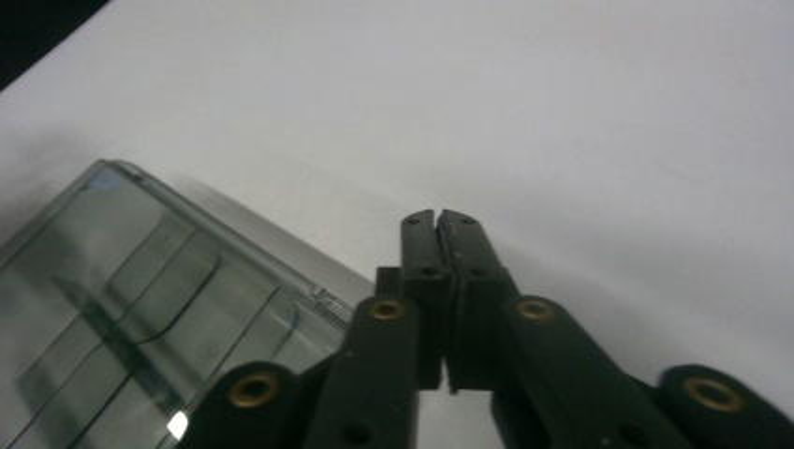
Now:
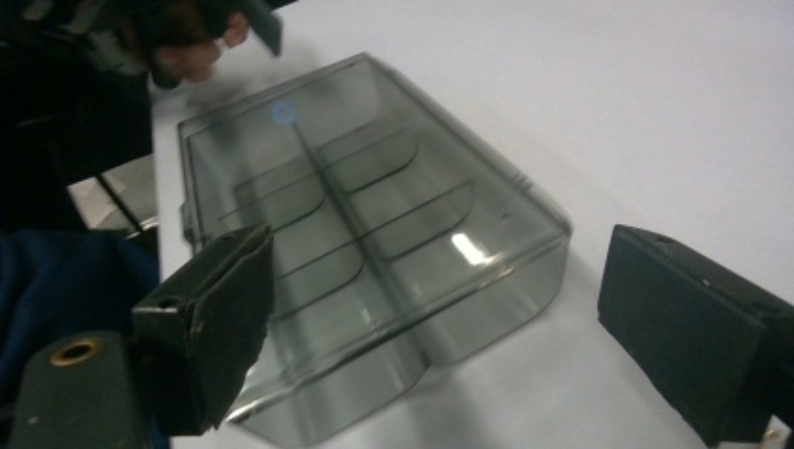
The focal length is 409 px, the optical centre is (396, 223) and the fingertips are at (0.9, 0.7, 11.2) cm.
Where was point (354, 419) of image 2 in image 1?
out of view
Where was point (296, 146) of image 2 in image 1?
[69, 309]
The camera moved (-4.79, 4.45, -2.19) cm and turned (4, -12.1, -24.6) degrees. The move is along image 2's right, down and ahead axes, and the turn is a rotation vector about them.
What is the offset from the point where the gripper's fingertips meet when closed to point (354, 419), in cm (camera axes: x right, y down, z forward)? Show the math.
In image 1: out of view, so can't triangulate
Depth by eye ≈ 15.3 cm
Right of the camera = (x - centre x) × depth / focal length = (354 - 396) × 15.3 / 409 = -1.6 cm
Down from the camera = (y - centre y) × depth / focal length = (419 - 223) × 15.3 / 409 = 7.3 cm
From the fingertips = (right, down, depth) - fingertips = (-1.6, 7.3, 15.3) - (0.9, 0.7, 11.2) = (-2.5, 6.6, 4.1) cm
Is that point where the fingertips would close? no
